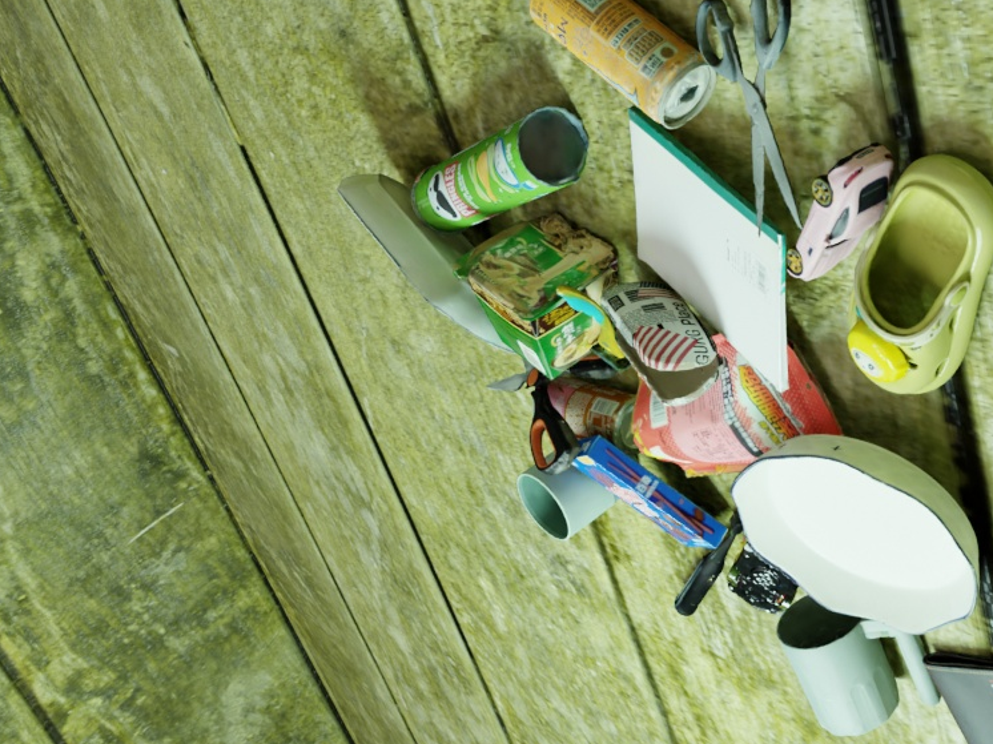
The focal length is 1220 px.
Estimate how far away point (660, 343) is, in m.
0.967
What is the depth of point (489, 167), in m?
1.077
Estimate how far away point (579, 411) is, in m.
1.193
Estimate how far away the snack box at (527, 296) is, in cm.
112.1
